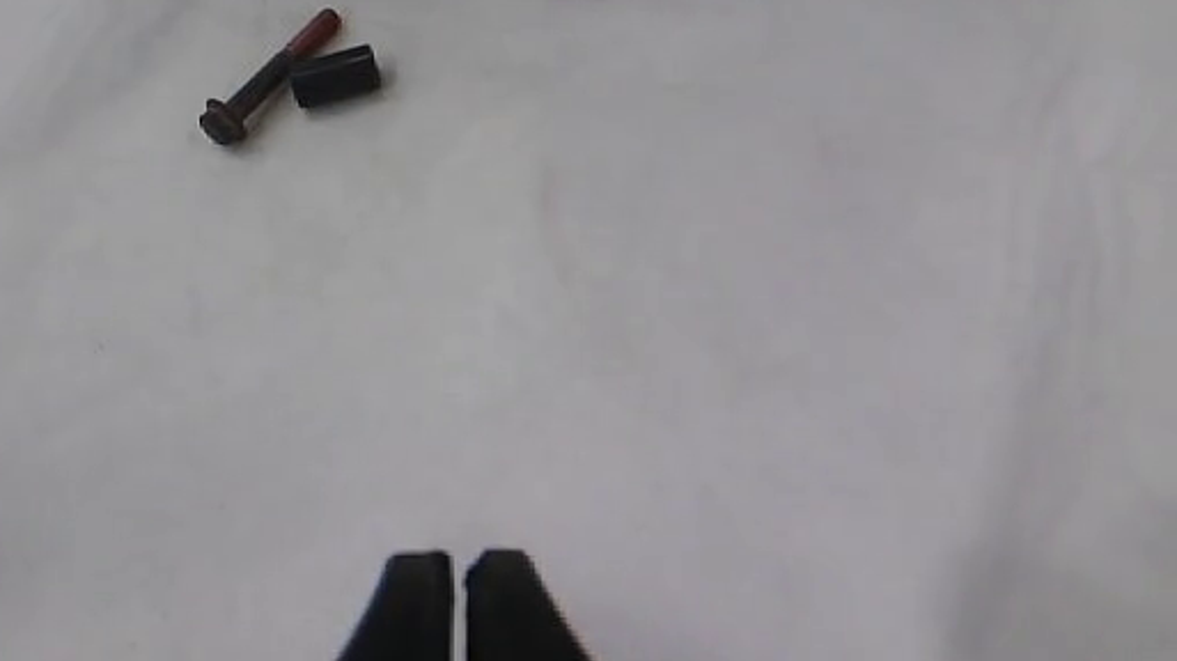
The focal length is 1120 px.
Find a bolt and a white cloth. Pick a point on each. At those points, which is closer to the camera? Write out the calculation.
Bolt: pixel (225, 118), depth ~ 44.8 cm
White cloth: pixel (730, 278), depth ~ 39.7 cm
Depths: 39.7 < 44.8
Answer: white cloth
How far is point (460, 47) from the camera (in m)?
0.462
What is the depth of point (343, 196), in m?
0.439
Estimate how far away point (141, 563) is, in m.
0.385
